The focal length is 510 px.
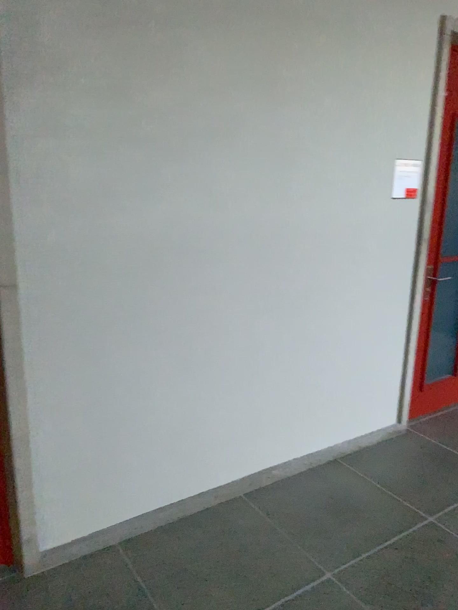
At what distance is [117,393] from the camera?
2.16 metres

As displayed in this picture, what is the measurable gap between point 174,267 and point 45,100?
81 centimetres

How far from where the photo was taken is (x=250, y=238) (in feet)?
7.82

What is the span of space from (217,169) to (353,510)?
177 cm

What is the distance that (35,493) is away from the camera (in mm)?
2047

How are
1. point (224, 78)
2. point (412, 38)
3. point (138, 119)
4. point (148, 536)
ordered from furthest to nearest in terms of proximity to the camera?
point (412, 38), point (148, 536), point (224, 78), point (138, 119)

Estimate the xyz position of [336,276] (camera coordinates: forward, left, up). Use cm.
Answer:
(275, -59, 12)

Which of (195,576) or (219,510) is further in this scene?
(219,510)

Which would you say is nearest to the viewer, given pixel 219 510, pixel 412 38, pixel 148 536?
pixel 148 536

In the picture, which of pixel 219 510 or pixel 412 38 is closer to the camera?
pixel 219 510

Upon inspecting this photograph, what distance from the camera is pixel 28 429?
1971mm

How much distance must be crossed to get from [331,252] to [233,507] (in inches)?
54.9

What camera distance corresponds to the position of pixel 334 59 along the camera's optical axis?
242 centimetres

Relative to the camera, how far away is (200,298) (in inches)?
90.5

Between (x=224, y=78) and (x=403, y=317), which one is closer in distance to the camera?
(x=224, y=78)

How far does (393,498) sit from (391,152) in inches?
72.4

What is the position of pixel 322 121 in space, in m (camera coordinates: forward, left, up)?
(2.46, -0.46, 0.86)

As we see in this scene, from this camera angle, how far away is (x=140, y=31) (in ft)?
6.20

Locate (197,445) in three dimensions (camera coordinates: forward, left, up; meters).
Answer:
(2.47, 0.15, -0.72)

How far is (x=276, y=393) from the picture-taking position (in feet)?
8.81

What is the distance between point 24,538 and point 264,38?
7.62 feet

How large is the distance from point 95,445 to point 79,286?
2.30ft

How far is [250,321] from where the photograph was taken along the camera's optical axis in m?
2.49
